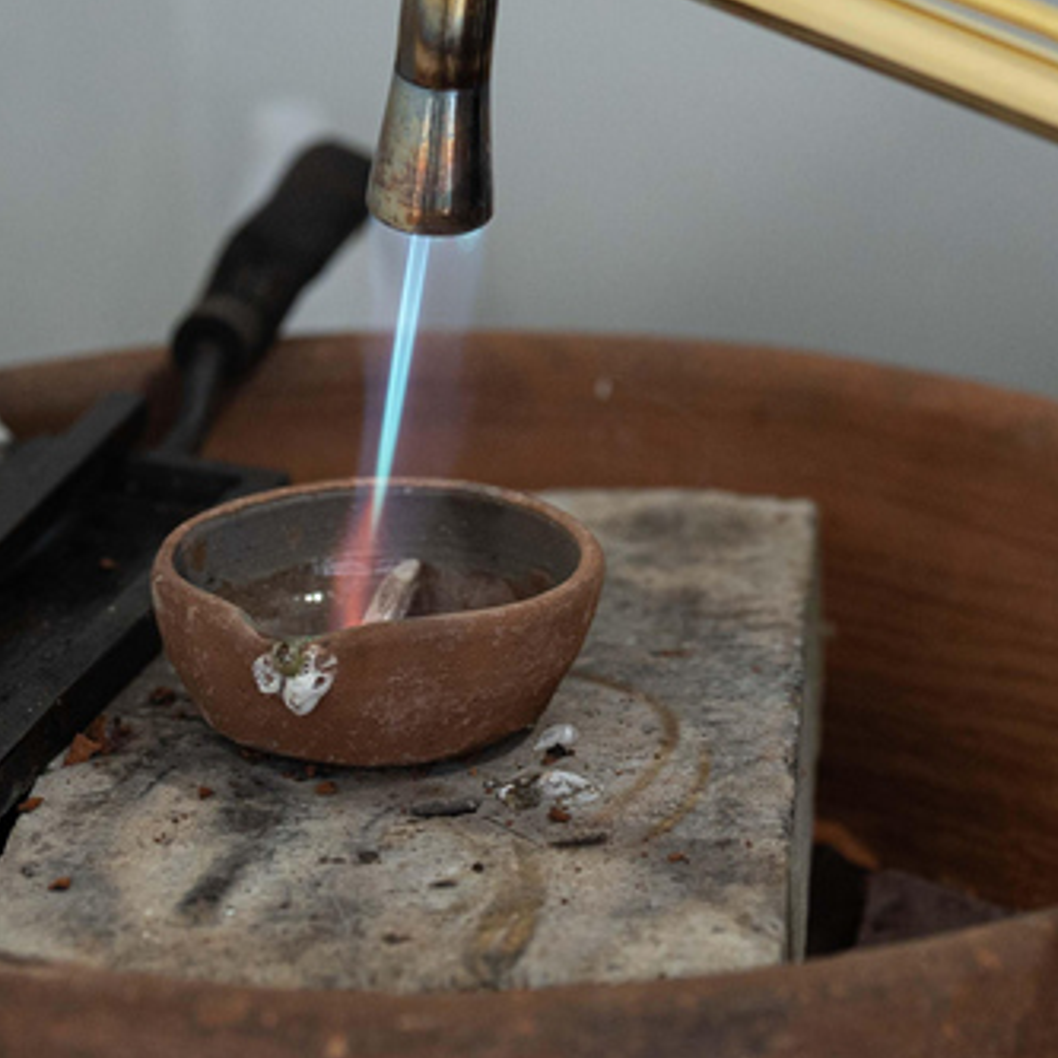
how long is the terracotta bowl at pixel x=392, y=665
In mm, please. Roughly is fine. Format: JSON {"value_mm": 84}
What's the spatial distance between the terracotta bowl at pixel x=392, y=665 and the torch nozzle at pixel x=440, y=106 (mm)? Roughly is fine. Format: JSON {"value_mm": 109}
Tell me the distance from the viewpoint to the terracotta bowl at pixel x=392, y=665. In mm, please. Roughly is fine. Format: JSON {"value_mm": 553}
